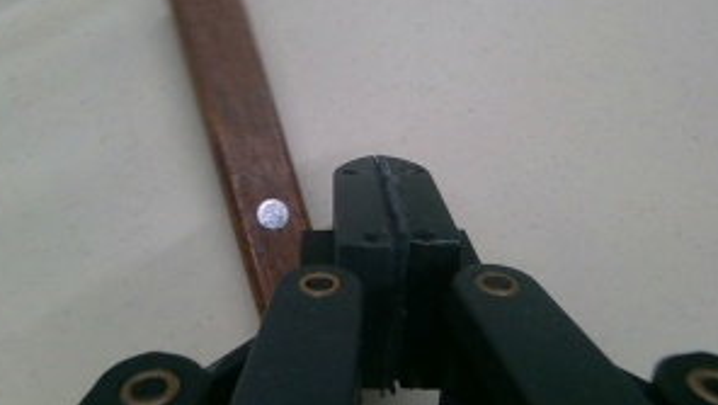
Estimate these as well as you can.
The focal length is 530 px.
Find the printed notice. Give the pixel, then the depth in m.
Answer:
I can't spot any printed notice.
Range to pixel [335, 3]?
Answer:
0.133 meters
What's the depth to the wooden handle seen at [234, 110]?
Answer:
0.108 meters
